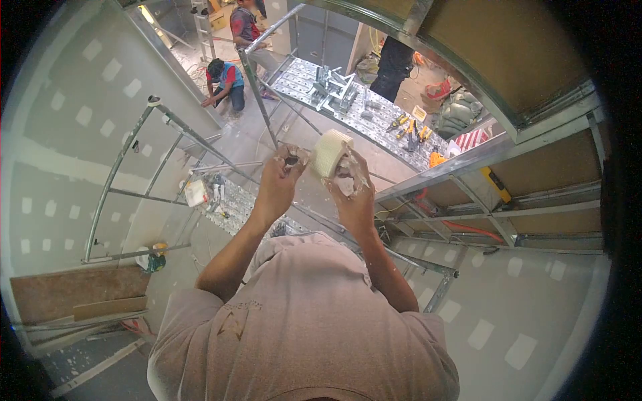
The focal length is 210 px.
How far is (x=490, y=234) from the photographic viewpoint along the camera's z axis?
31.69 inches

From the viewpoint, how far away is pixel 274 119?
7.427 ft

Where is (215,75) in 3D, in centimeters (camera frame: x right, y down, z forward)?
(-93.7, -141.7, 172.2)

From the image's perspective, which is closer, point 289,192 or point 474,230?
point 289,192

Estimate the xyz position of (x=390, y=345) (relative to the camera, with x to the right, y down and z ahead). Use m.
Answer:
(0.117, 0.184, 0.210)

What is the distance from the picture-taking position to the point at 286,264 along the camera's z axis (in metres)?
0.400

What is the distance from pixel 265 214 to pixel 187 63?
11.406 feet

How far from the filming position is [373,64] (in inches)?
81.78

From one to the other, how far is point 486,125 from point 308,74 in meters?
1.862

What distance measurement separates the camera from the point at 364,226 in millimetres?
370

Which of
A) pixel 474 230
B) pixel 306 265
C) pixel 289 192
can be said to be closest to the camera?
pixel 289 192

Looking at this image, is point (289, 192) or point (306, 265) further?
point (306, 265)

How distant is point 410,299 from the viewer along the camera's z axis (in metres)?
0.398

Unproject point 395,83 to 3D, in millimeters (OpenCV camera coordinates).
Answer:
(946, -1270, 1668)

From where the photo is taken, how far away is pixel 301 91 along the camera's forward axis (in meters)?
1.243

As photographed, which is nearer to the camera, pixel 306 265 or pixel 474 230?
pixel 306 265

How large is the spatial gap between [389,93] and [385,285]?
6.971 ft

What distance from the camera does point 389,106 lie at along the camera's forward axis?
122.7cm

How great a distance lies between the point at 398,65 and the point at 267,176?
1.883 metres

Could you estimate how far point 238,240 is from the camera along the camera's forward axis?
0.364 m

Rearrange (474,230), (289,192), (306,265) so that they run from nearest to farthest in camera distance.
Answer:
(289,192) → (306,265) → (474,230)

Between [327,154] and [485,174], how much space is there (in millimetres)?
632

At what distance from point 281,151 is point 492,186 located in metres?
0.782
